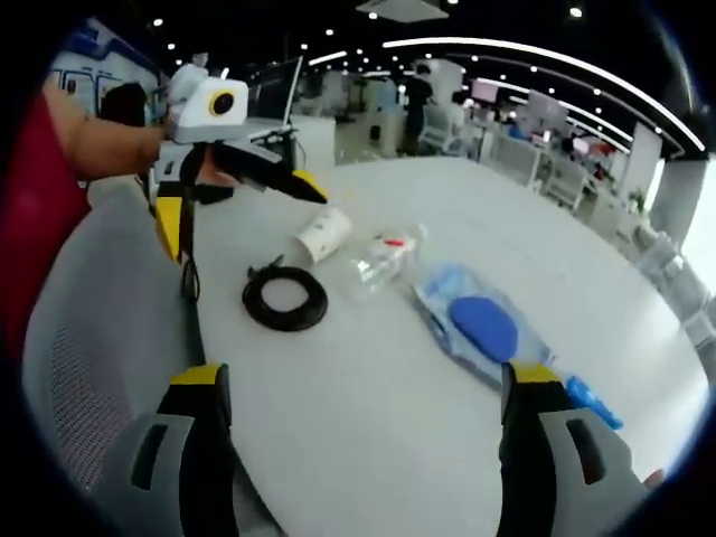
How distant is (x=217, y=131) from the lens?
0.172m

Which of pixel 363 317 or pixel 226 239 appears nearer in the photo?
pixel 363 317

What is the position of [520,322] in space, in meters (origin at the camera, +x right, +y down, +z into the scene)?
(0.219, 0.082, 0.271)

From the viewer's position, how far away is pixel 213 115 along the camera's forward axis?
0.504 ft

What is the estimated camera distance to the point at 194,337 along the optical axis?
23.8 cm

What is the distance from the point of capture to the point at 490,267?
1.257 feet

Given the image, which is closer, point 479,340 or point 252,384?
point 252,384

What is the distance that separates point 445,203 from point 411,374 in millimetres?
474

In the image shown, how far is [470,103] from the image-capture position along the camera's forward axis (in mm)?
2666

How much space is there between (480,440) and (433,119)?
3.173 metres

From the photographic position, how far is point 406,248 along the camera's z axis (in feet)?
1.087

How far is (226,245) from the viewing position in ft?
1.262

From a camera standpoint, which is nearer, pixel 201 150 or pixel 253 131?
pixel 201 150

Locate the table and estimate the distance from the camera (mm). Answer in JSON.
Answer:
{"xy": [369, 380], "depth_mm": 226}

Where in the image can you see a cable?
(285, 299)

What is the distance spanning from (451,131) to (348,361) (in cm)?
305.8

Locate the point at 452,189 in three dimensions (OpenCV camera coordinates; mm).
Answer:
(275, -229, 670)

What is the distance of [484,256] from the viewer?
0.408 m

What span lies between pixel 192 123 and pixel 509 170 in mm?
2557
